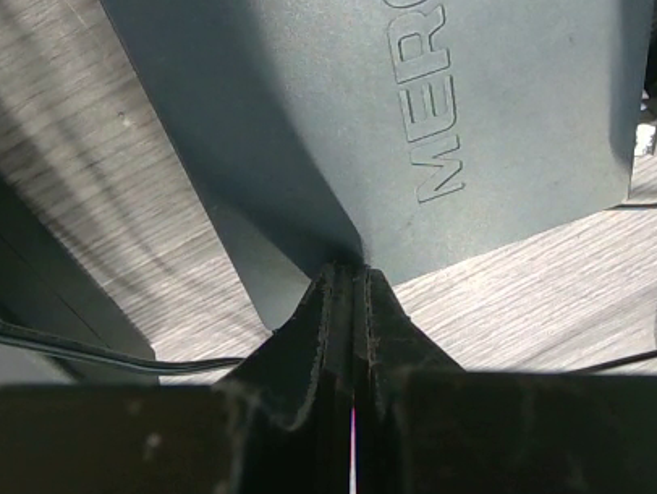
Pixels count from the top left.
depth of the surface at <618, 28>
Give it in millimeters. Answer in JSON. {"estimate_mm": 121}
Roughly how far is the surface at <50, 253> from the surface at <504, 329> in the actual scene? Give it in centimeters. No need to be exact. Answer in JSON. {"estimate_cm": 16}
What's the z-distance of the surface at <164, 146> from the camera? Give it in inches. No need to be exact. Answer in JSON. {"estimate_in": 6}
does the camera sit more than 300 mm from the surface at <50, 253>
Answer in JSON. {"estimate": false}
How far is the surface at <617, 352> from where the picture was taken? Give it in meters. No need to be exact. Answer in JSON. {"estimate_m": 0.27}
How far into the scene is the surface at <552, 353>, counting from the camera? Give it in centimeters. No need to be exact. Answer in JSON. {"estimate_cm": 26}
